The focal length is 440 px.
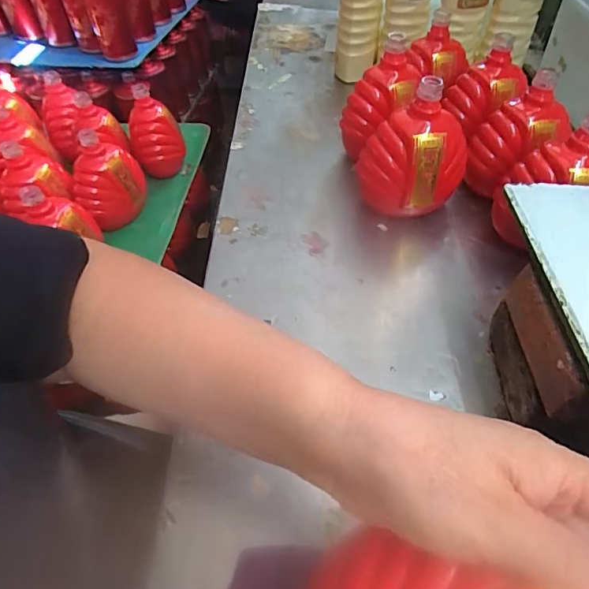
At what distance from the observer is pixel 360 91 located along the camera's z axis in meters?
0.572

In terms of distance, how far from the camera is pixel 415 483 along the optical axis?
179 mm

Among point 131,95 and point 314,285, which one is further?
point 131,95

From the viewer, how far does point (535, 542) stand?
17.1 centimetres

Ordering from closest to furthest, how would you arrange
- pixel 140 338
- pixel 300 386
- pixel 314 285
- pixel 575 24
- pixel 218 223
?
pixel 300 386
pixel 140 338
pixel 314 285
pixel 218 223
pixel 575 24

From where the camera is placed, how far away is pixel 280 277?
1.610ft

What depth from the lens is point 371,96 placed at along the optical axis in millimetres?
571

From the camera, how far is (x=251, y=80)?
0.795 m

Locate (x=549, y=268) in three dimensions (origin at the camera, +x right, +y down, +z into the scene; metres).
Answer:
(0.204, -0.021, 0.336)

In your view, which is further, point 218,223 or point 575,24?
point 575,24

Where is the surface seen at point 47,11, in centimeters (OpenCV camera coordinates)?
(-56.0, -64.7, 99.1)

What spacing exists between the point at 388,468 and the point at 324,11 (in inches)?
44.62

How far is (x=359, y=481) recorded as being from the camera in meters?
0.193

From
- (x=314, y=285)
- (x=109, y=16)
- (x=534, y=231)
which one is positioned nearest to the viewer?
(x=534, y=231)

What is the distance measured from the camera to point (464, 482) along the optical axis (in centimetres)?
17.6

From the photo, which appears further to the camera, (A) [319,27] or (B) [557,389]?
(A) [319,27]

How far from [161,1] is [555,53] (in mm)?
971

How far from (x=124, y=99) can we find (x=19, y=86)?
25.5 centimetres

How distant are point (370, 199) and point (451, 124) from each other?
133mm

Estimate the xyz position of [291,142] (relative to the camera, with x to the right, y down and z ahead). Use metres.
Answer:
(-0.004, -0.243, 0.684)

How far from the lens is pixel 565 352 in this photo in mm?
304

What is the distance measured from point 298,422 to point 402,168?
0.390 meters

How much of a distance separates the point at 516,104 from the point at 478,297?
25.1 cm
